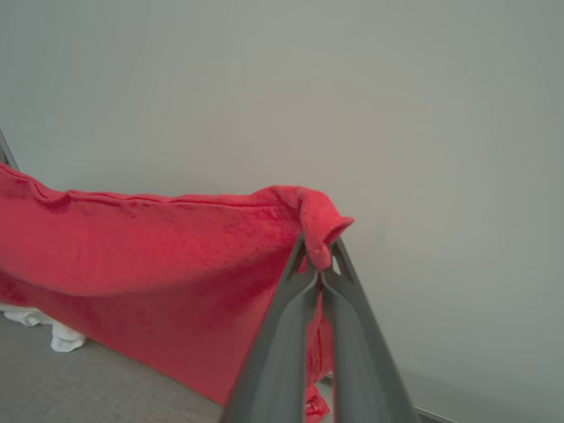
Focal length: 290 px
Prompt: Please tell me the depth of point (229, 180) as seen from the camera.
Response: 37.6 centimeters

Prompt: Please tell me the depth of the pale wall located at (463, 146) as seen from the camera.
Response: 24.8 centimeters

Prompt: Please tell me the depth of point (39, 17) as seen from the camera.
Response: 36.5 centimeters

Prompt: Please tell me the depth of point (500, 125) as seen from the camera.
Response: 22.7 centimeters

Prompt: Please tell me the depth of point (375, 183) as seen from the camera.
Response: 30.1 centimeters

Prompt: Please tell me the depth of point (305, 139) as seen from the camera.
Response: 30.8 centimeters

